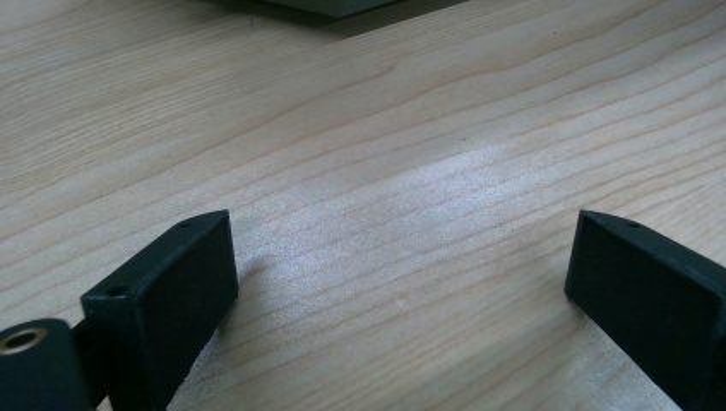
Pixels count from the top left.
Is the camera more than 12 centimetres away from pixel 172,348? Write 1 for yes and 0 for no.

0

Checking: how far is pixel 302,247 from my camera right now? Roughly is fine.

about 10 centimetres

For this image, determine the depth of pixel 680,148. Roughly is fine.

about 11 centimetres

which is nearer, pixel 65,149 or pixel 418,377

pixel 418,377

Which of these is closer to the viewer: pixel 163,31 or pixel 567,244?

pixel 567,244

